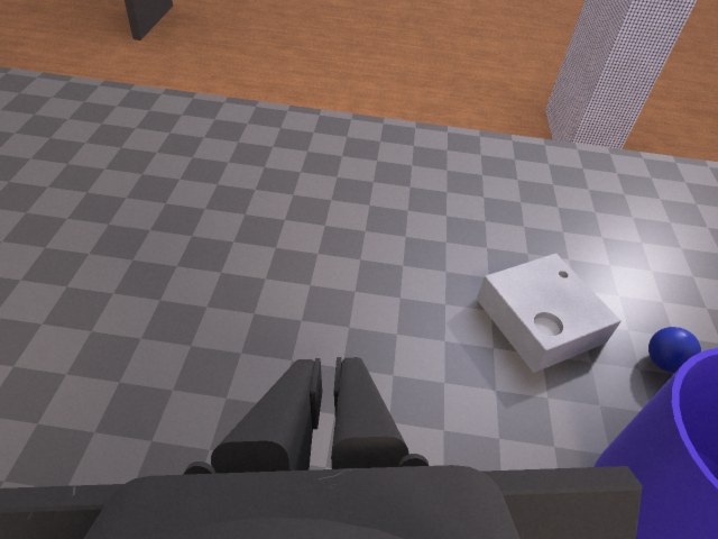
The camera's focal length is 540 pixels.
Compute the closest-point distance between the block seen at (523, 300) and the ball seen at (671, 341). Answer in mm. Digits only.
21
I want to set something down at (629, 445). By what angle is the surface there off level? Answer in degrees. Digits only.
90
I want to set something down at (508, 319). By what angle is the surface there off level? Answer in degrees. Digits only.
90
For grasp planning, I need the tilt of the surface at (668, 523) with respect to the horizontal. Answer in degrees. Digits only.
90
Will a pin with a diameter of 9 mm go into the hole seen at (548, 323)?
Yes
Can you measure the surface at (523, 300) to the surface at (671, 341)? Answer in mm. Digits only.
89
